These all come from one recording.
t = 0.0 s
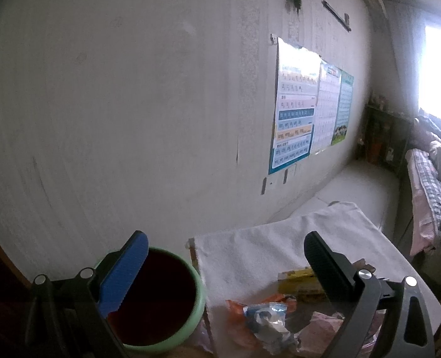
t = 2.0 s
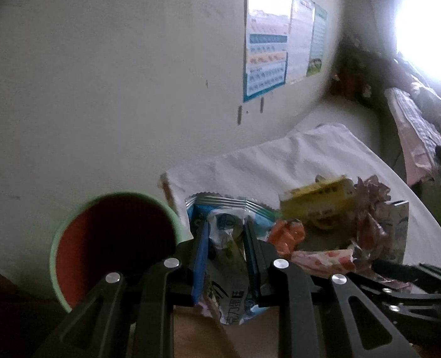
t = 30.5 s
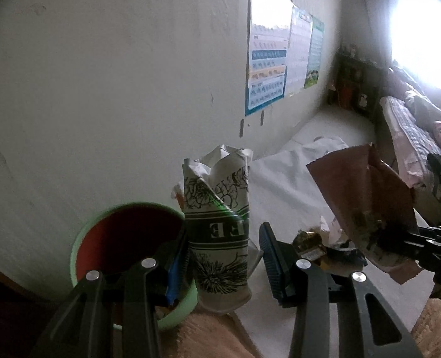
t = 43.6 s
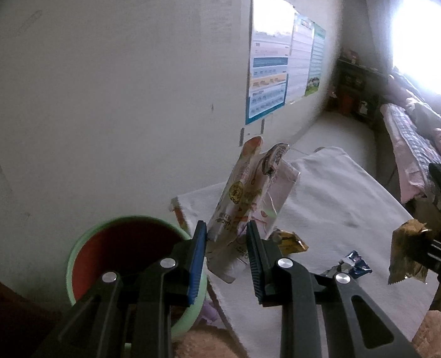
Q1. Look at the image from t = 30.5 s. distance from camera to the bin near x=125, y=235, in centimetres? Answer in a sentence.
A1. The bin near x=125, y=235 sits 34.8 centimetres from the camera.

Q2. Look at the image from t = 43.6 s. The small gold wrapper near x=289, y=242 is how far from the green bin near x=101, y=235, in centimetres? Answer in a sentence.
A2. The distance of the green bin near x=101, y=235 from the small gold wrapper near x=289, y=242 is about 33.5 centimetres.

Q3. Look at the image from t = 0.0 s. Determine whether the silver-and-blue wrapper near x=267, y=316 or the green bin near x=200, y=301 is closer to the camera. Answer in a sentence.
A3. Out of the silver-and-blue wrapper near x=267, y=316 and the green bin near x=200, y=301, closest to the camera is the silver-and-blue wrapper.

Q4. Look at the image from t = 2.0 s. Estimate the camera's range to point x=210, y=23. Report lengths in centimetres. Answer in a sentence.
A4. In camera coordinates, point x=210, y=23 has a depth of 40.5 centimetres.

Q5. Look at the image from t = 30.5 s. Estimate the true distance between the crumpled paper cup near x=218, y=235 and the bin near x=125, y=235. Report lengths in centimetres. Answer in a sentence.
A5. From the crumpled paper cup near x=218, y=235 to the bin near x=125, y=235 it is 33.7 centimetres.

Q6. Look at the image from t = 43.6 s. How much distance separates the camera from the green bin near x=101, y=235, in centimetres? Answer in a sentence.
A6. The camera sees the green bin near x=101, y=235 at a depth of 30.1 centimetres.

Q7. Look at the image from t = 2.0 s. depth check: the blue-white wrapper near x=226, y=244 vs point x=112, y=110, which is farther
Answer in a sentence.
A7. Checking the blue-white wrapper near x=226, y=244 against point x=112, y=110, the farther from the camera turns out to be point x=112, y=110.

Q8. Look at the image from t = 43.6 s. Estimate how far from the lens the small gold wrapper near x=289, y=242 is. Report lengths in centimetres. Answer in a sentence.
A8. The z-distance from the camera to the small gold wrapper near x=289, y=242 is 28.5 centimetres.

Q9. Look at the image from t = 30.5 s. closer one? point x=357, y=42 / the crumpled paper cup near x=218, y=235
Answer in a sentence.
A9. Comparing how far point x=357, y=42 and the crumpled paper cup near x=218, y=235 are from the camera, the nearer is the crumpled paper cup near x=218, y=235.

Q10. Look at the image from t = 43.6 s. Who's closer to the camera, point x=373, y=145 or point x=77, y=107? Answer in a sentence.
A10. Between point x=373, y=145 and point x=77, y=107, the lens is nearest to point x=77, y=107.

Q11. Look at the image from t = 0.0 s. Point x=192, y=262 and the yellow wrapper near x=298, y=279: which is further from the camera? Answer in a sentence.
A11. Seen from the camera, of point x=192, y=262 and the yellow wrapper near x=298, y=279 the further one is point x=192, y=262.

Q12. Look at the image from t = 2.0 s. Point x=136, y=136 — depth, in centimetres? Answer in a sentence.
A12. Looking through the camera, point x=136, y=136 is about 43.2 centimetres away.

